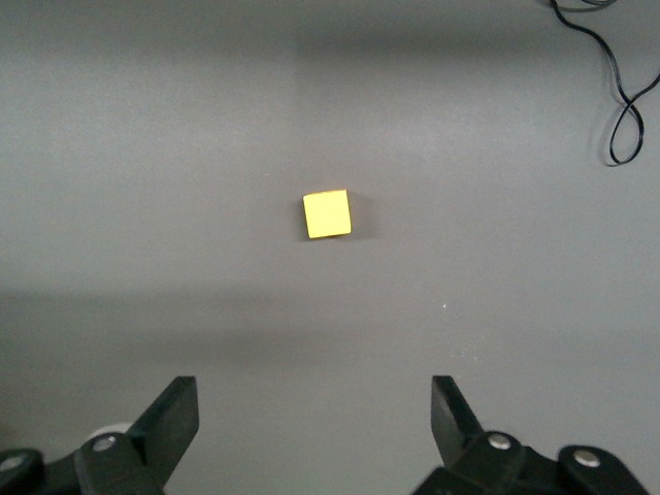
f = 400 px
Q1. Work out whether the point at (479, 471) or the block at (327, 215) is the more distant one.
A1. The block at (327, 215).

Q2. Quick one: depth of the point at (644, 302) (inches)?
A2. 20.2 inches.

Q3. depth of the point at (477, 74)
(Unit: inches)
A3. 18.7 inches.

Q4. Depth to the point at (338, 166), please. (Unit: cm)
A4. 49.8 centimeters.

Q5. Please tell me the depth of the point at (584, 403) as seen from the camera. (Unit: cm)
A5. 54.1 centimeters.

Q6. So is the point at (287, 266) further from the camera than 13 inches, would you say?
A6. Yep.

